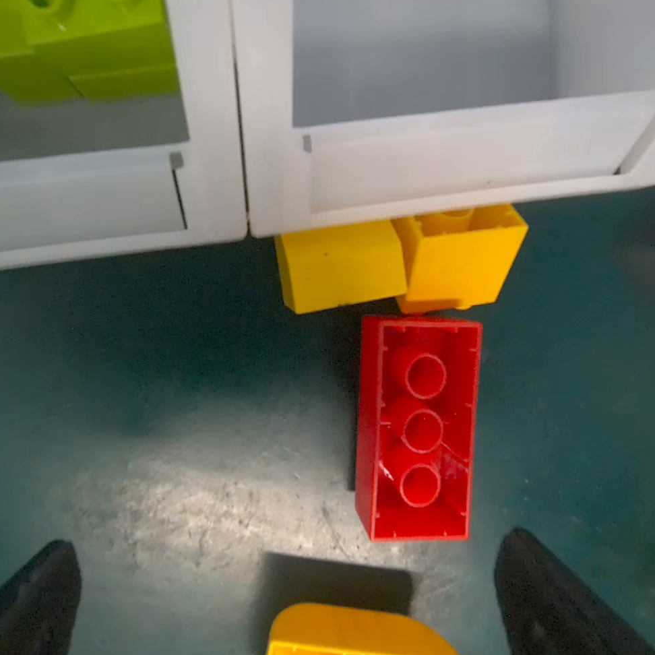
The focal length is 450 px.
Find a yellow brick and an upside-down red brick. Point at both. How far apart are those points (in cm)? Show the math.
Yellow brick: pixel (357, 633), depth: about 14.8 cm
Upside-down red brick: pixel (419, 426), depth: about 14.2 cm
Offset in the image plane: about 6.7 cm
Depth offset = 14.8 - 14.2 = 0.6 cm
Total distance = sqrt(offset in the image plane^2 + depth offset^2) = sqrt(6.7^2 + 0.6^2) = 6.7 cm
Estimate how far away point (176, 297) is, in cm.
14.9
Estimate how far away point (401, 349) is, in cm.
14.0
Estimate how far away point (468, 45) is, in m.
0.149
